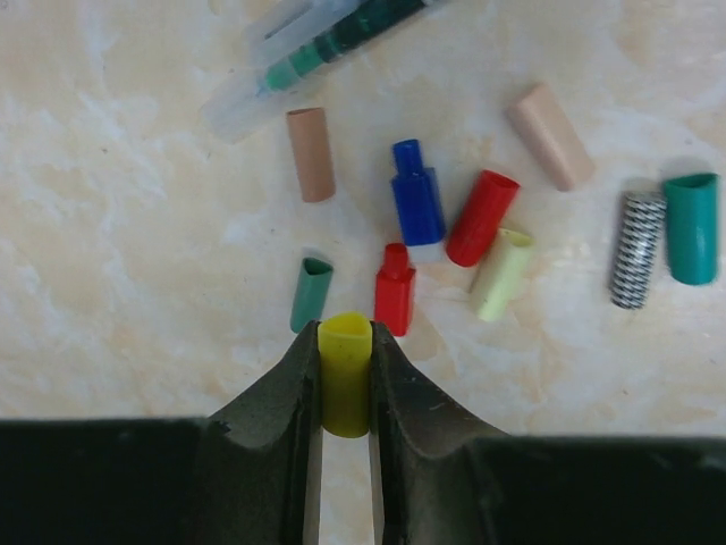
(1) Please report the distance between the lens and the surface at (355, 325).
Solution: About 4.7 in.
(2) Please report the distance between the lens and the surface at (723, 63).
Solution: About 5.0 in.
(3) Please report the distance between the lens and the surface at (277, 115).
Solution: About 6.7 in.
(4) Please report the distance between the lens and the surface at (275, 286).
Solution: About 8.1 in.
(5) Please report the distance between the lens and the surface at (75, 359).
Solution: About 10.8 in.
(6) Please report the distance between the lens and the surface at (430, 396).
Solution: About 3.5 in.
